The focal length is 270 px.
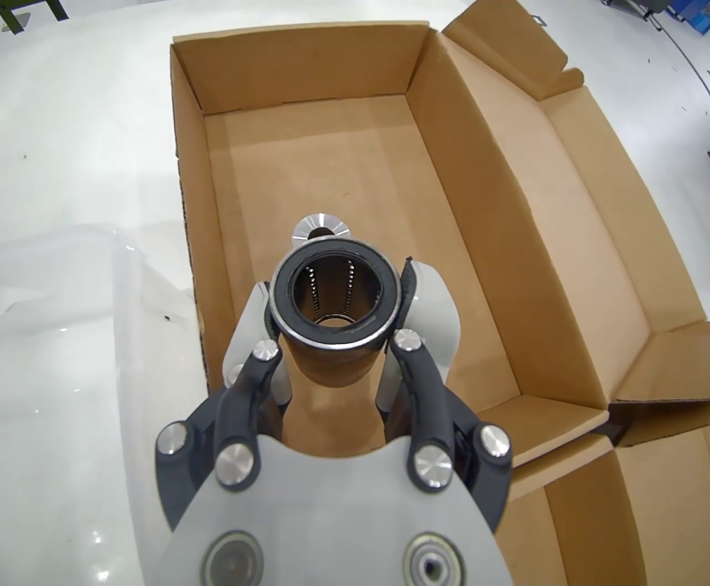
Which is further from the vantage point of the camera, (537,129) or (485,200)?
(537,129)

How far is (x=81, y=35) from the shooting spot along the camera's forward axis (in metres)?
0.251

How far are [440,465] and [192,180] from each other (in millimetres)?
193

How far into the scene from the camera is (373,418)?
0.611 ft

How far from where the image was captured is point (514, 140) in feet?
0.663

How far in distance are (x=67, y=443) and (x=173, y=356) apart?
90 millimetres

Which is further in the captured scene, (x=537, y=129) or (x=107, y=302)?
(x=537, y=129)

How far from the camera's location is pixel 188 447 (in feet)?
0.211

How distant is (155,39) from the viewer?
0.258 metres

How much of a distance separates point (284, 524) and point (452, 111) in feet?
0.876

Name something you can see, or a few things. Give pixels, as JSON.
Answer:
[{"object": "bearing sleeve", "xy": [333, 360]}]

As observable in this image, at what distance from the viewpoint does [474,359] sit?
0.676 ft

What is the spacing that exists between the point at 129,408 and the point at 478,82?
0.306m

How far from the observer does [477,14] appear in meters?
0.203

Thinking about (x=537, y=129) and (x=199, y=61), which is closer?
(x=199, y=61)

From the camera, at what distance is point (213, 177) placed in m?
0.219

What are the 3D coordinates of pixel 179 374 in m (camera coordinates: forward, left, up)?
(0.181, 0.117, -0.065)

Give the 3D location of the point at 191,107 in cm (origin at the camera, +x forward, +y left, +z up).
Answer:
(19.7, 12.1, 13.3)
